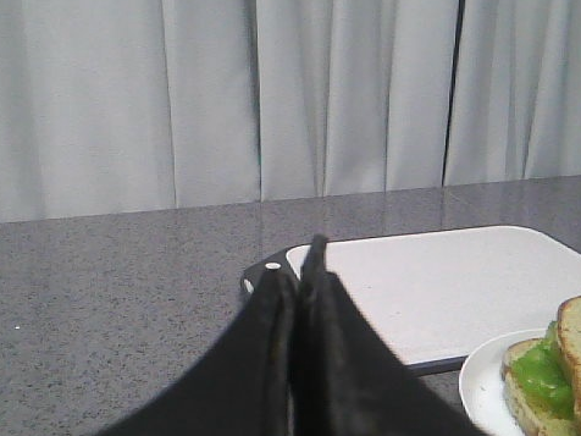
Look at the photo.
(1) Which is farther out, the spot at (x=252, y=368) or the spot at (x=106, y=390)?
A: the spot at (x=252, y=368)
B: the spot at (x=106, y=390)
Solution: B
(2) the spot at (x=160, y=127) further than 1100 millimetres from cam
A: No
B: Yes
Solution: A
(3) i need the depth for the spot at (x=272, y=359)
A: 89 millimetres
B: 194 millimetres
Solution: A
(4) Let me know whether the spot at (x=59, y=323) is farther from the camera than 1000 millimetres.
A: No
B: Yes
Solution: A
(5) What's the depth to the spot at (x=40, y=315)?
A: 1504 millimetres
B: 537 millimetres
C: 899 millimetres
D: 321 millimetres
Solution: B
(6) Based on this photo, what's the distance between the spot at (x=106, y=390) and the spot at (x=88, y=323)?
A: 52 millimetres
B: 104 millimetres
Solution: B
